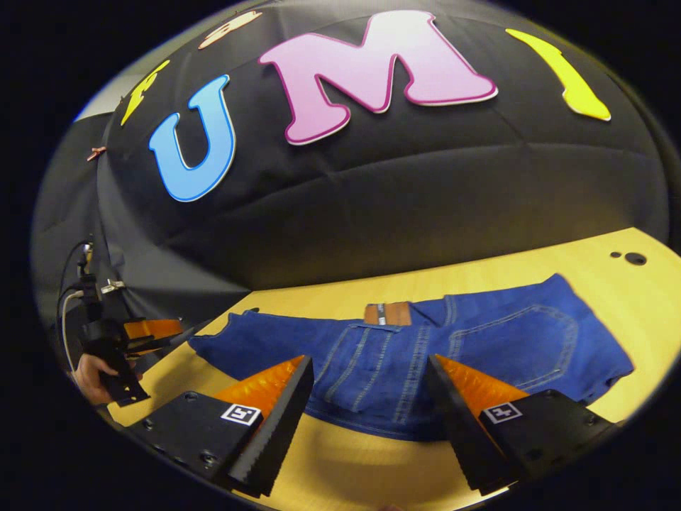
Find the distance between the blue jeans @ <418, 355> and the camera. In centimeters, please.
I'd estimate 18.3 centimeters.
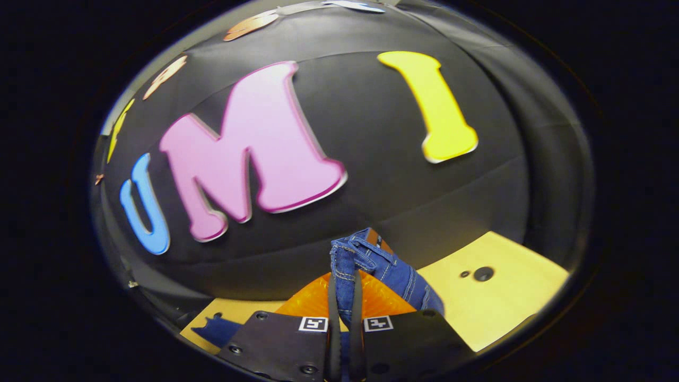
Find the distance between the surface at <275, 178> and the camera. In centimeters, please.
I'd estimate 26.2 centimeters.
